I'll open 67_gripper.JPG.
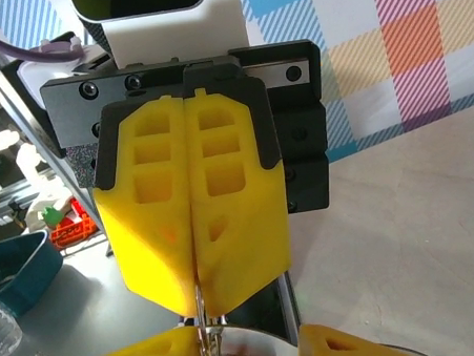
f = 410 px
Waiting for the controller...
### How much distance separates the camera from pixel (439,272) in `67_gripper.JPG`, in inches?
Approximately 17.2 inches.

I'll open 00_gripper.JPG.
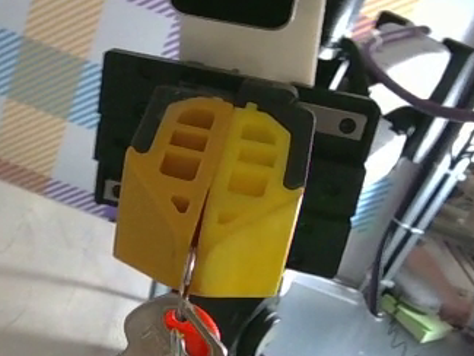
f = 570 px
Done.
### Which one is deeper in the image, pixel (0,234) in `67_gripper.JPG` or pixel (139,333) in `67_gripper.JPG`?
Pixel (0,234) in `67_gripper.JPG` is farther.

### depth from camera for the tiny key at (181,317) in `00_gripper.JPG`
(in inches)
5.5 inches or so.

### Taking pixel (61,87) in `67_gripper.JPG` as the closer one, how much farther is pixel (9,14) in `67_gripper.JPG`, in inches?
About 18.1 inches further away.

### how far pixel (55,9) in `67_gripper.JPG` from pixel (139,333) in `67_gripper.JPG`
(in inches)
My estimate is 18.7 inches.

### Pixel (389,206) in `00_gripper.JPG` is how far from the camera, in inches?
I'd say 31.4 inches.

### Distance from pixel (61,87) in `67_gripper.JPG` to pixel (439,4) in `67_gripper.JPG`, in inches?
Approximately 25.8 inches.

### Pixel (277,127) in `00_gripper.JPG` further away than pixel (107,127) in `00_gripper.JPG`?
no

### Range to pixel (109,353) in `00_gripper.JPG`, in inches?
About 20.4 inches.

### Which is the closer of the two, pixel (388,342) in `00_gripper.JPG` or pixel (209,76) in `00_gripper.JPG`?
Pixel (209,76) in `00_gripper.JPG` is in front.

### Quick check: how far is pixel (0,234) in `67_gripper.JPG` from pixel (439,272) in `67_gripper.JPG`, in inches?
approx 45.6 inches

